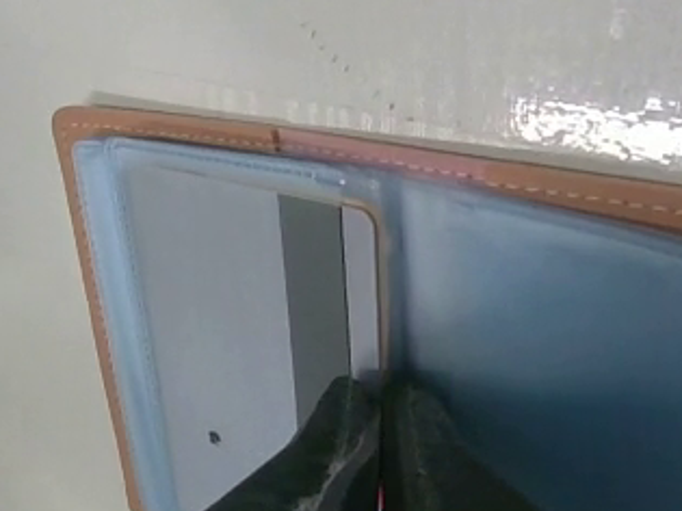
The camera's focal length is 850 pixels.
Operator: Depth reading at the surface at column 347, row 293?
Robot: 0.146 m
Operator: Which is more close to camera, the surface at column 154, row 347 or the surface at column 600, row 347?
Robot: The surface at column 600, row 347
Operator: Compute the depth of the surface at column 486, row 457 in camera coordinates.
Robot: 0.140 m
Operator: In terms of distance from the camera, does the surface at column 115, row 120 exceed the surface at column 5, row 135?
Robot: Nope
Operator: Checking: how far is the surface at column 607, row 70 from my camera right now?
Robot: 0.110 m
